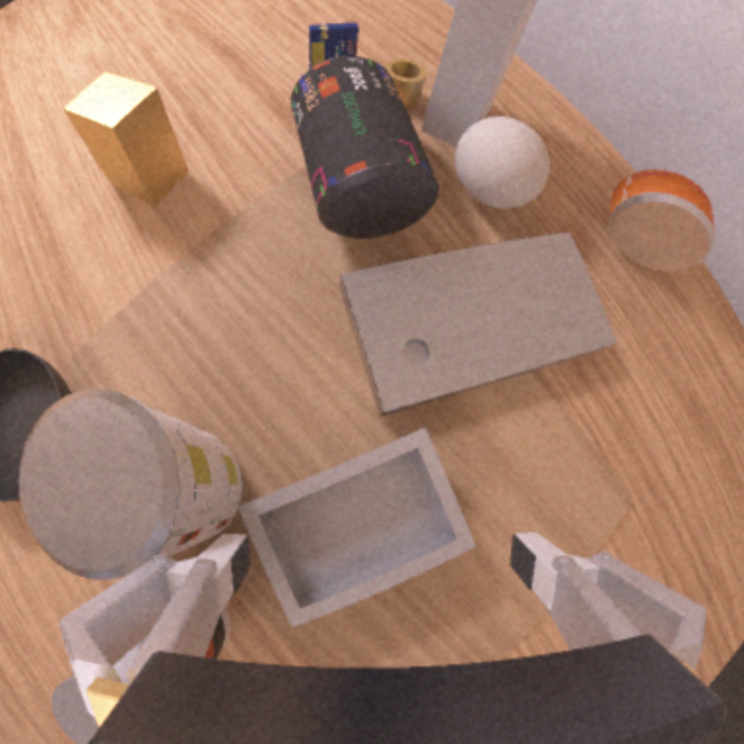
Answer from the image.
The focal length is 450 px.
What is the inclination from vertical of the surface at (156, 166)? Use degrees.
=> 0°
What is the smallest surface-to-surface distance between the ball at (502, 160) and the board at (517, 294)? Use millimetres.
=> 24mm
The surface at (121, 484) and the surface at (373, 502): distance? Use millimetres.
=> 148mm
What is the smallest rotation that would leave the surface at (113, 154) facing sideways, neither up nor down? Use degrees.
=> 0°
